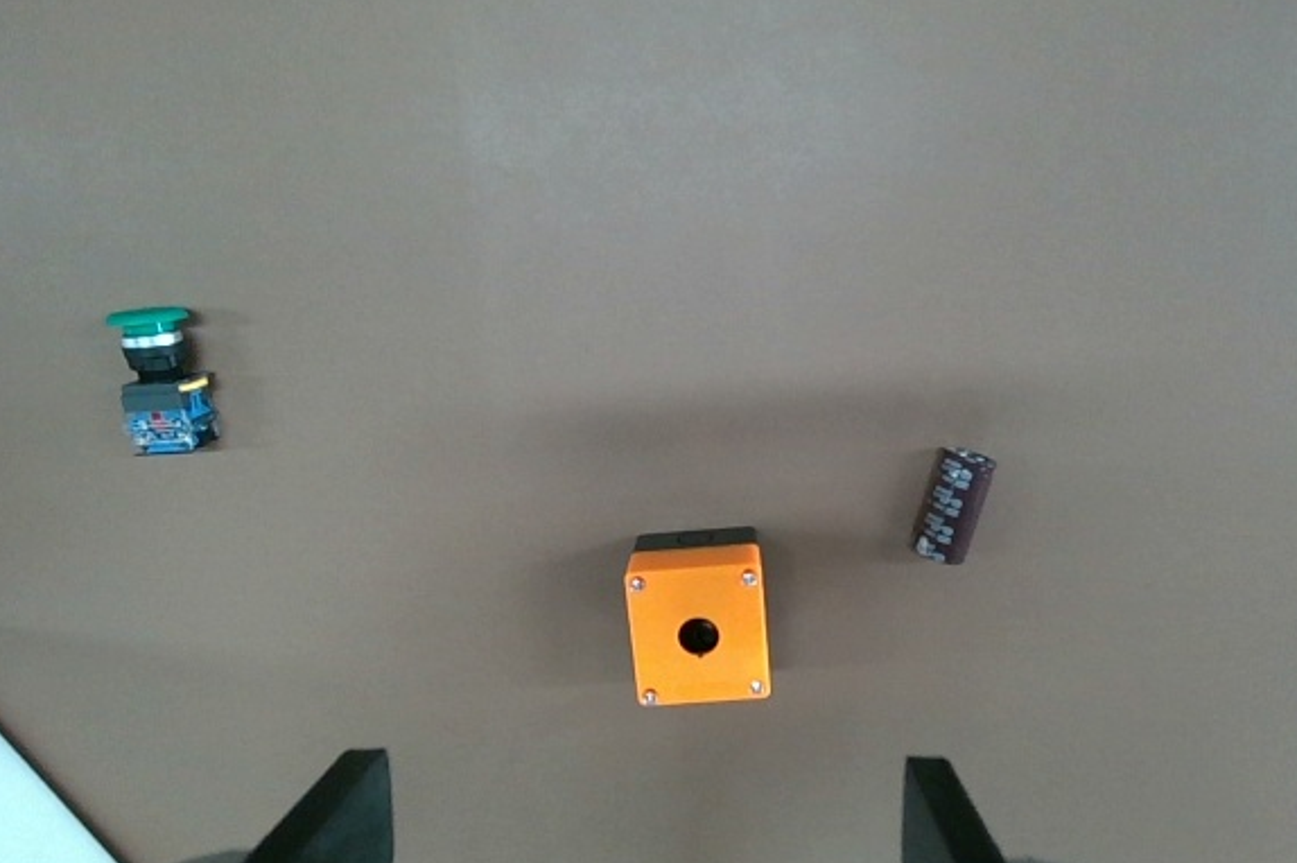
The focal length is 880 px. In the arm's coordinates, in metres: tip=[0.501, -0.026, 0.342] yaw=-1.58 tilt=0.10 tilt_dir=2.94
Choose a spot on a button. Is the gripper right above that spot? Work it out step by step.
Button: at (157, 382)
Where the gripper would land: (698, 436)
Offset right in the image ≈ -0.291 m
Offset up in the image ≈ 0.038 m
Image right, in the arm's axes = (cos(yaw), sin(yaw)) = (cos(-1.58), sin(-1.58)) = (-0.009, -1.000)
Image up, in the arm's axes = (-sin(yaw), cos(yaw)) = (1.000, -0.009)
Move = offset right × image right + offset up × image up = -0.291 × (-0.009, -1.000) + 0.038 × (1.000, -0.009) = (0.041, 0.291) m
Goal = tip + move = (0.501, -0.026) + (0.041, 0.291) = (0.542, 0.265) m
Length of the move = √(0.041² + 0.291²) = 0.294 m
Lined up (within 0.02 m)? 0.294 ≥ 0.02, so no
